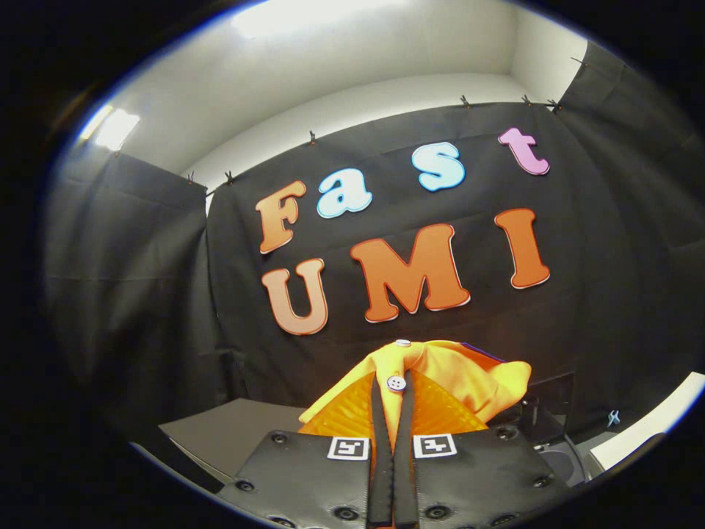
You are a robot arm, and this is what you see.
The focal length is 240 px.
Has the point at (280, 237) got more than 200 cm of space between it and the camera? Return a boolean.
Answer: False
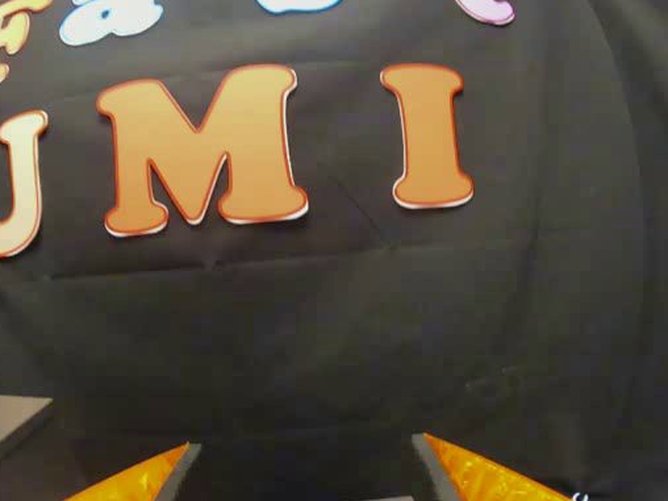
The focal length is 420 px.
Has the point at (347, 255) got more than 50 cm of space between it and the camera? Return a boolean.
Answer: True
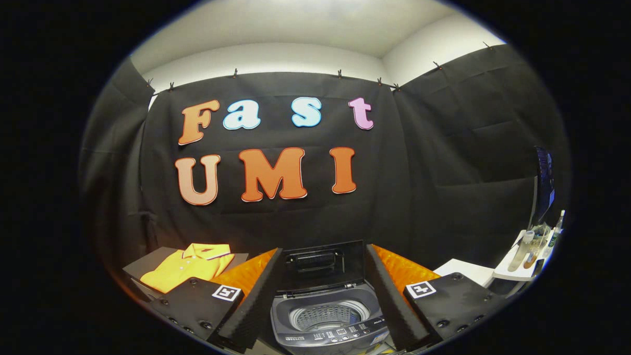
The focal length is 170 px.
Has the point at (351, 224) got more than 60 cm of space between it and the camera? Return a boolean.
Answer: True
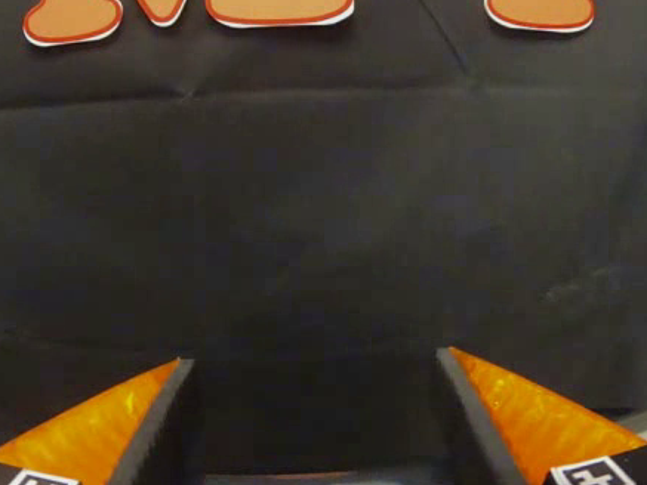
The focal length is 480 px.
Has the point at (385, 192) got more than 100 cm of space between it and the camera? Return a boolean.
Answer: False
